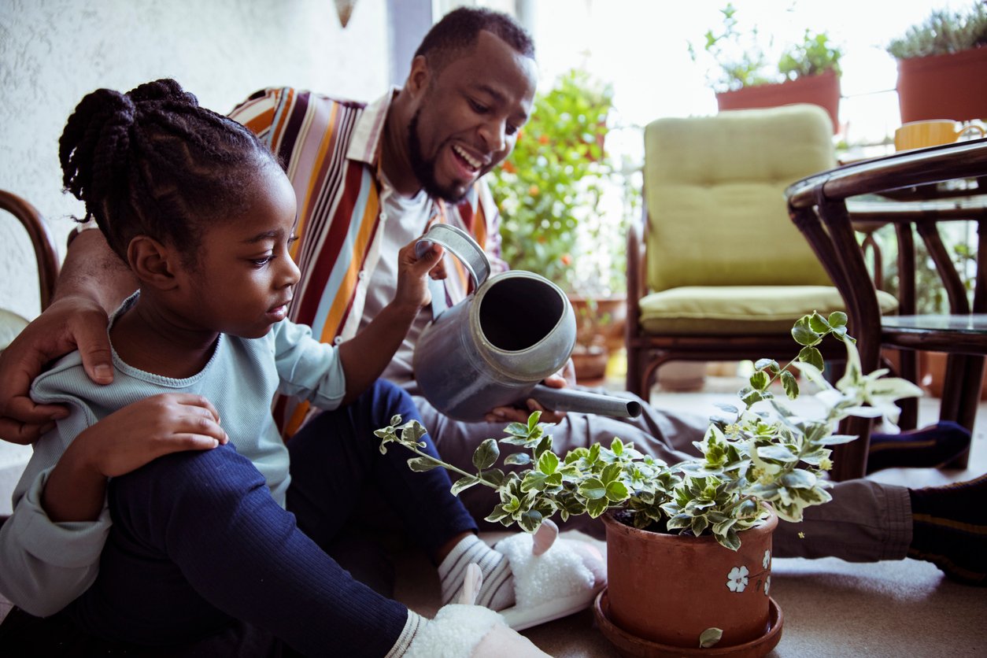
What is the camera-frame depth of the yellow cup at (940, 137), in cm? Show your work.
Edges: (894, 142), (986, 127)
Real span parallel to the image plane ≈ 20.0 cm
Span in the image = √((986 - 894)² + (142 - 127)²) = 93 px
Focal length ≈ 700 px
Depth = focal length × real span / span in the image = 700 × 20.0 / 93 = 150.5 cm
